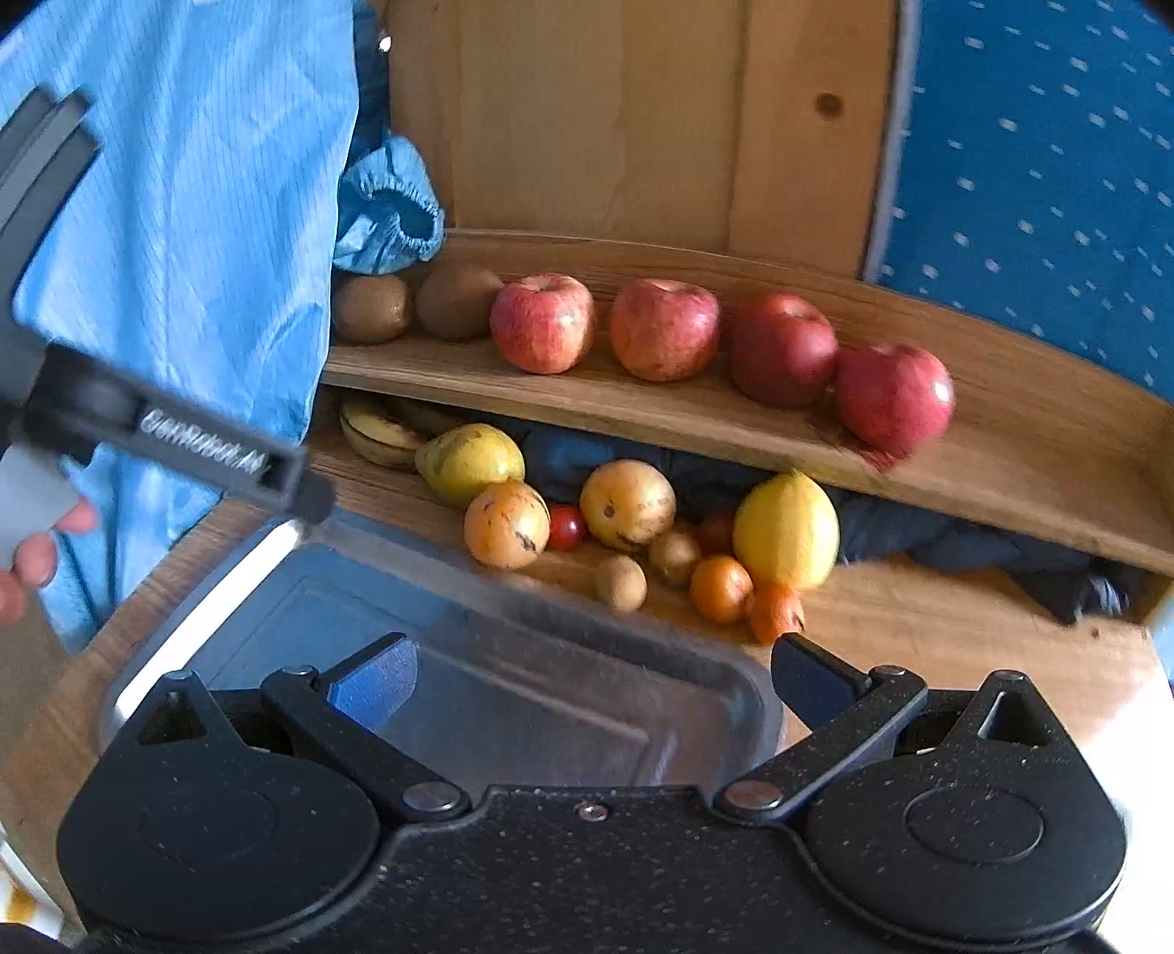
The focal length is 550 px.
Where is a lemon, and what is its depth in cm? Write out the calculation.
Position in the image: (784, 525)
Edges: (786, 474), (786, 586)
Size in pixels = 586 - 474 = 112 px
Actual size ≈ 5.7 cm
Distance = focal length * actual size / size in pixels = 550 * 5.7 / 112 = 28.0 cm
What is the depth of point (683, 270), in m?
0.325
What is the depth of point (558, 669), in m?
0.253
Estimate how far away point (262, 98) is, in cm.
23.5
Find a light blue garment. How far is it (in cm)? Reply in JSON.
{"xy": [185, 266], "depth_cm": 24.5}
